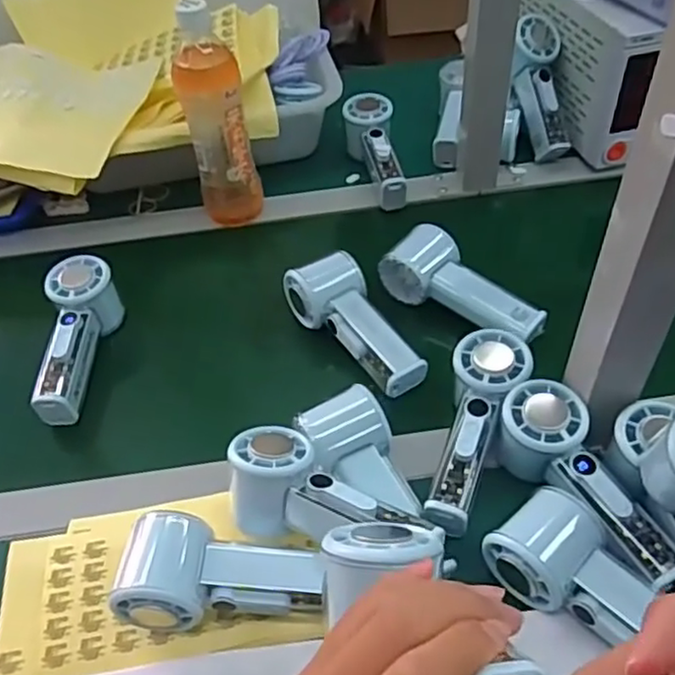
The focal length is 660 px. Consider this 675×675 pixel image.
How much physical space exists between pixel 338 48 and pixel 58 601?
2.476m

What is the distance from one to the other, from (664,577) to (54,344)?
49.2cm

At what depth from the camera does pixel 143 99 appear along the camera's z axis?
73.9cm

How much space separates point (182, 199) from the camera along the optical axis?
0.758 metres

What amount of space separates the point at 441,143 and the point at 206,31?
0.294 metres

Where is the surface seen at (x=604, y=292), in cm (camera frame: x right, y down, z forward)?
(16.9, -2.8, 41.8)

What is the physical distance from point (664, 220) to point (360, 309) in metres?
0.282

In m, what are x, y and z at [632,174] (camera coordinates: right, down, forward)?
(0.161, -0.089, 0.362)

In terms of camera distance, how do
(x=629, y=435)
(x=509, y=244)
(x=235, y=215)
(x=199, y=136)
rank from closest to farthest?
(x=629, y=435) < (x=199, y=136) < (x=235, y=215) < (x=509, y=244)

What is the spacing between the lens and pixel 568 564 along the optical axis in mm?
399

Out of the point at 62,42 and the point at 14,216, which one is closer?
the point at 14,216

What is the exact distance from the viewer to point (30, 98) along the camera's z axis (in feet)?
2.365

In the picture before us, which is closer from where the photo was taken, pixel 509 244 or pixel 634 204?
pixel 634 204

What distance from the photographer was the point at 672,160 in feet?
1.061

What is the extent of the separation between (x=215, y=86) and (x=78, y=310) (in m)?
0.239

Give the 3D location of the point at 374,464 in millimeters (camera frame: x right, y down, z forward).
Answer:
(26, 91, 469)

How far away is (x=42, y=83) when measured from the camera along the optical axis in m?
0.752

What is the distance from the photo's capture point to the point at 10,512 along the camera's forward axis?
1.775ft

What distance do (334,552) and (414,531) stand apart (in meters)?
0.042

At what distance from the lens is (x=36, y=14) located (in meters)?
0.809

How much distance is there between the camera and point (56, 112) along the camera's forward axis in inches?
27.33

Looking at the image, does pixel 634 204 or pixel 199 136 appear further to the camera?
pixel 199 136

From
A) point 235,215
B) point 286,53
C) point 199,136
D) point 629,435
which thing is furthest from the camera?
point 286,53
